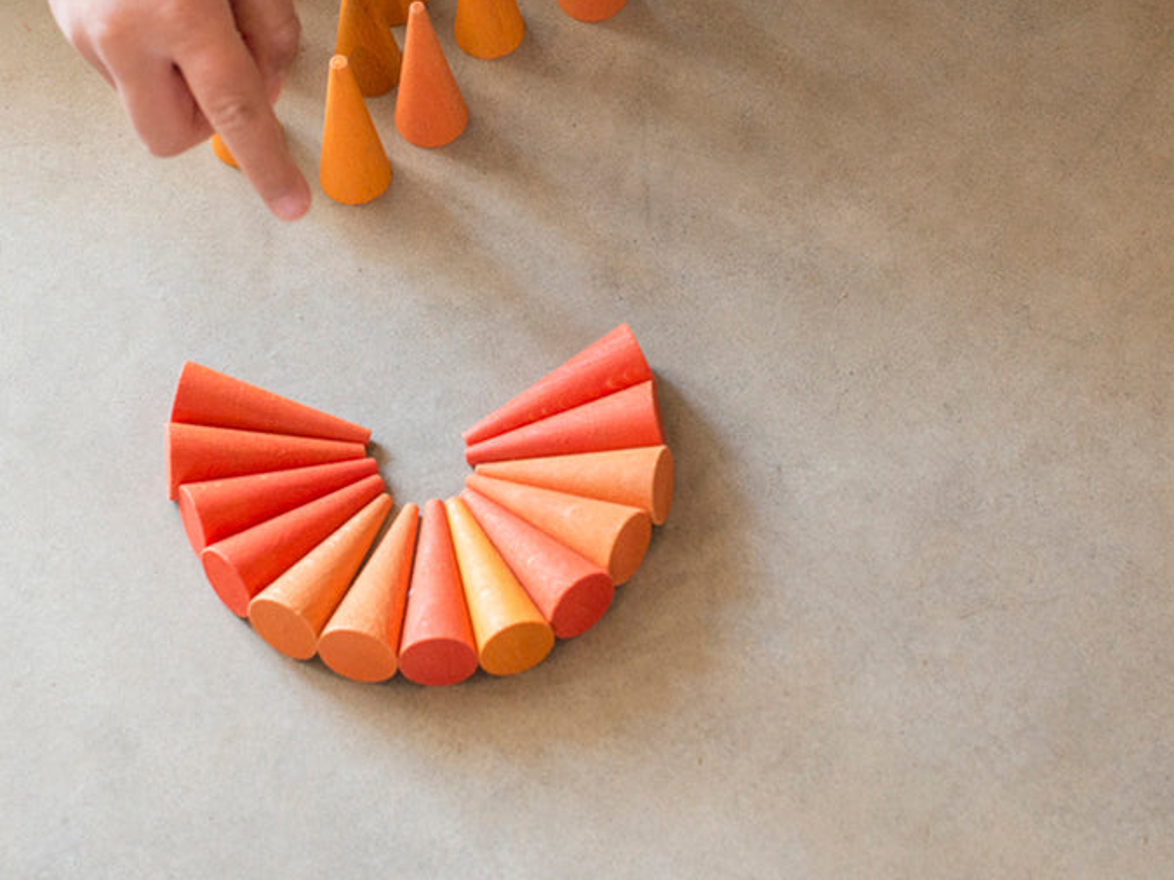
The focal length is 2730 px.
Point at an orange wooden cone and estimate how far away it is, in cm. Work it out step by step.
Position in the image: (260, 496)
Edge pixels: (181, 520), (373, 463)
Size in pixels = sqrt((373 - 181)**2 + (520 - 463)**2) = 200 px
True size ~ 5.0 cm
Depth = focal length * true size / size in pixels = 2730 * 5.0 / 200 = 68.2 cm
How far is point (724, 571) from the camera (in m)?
0.680
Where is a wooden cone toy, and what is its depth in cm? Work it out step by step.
Position in the image: (580, 430)
Edge pixels: (465, 454), (656, 413)
Size in pixels = sqrt((656 - 465)**2 + (454 - 413)**2) = 195 px
True size ~ 4.9 cm
Depth = focal length * true size / size in pixels = 2730 * 4.9 / 195 = 68.6 cm
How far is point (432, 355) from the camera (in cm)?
71.5
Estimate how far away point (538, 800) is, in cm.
65.2
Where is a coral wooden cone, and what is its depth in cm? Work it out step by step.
Position in the image: (600, 477)
Edge pixels: (489, 466), (673, 482)
Size in pixels = sqrt((673 - 489)**2 + (482 - 466)**2) = 185 px
True size ~ 4.6 cm
Depth = focal length * true size / size in pixels = 2730 * 4.6 / 185 = 67.9 cm
